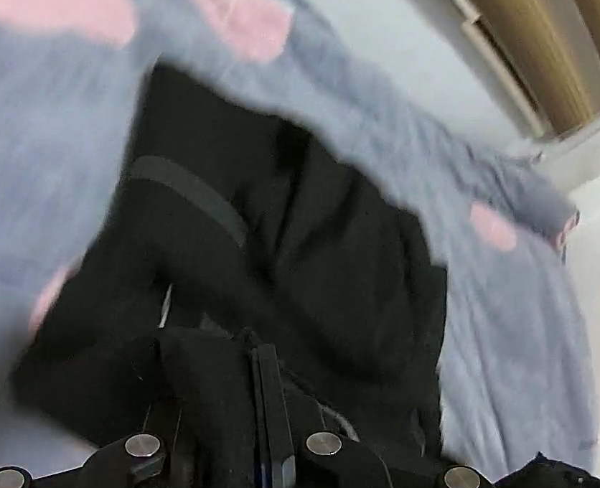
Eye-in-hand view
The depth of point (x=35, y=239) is 27cm.
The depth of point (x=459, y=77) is 95cm.
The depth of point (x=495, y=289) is 82cm.
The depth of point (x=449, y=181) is 93cm.
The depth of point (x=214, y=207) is 38cm.
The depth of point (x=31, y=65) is 32cm.
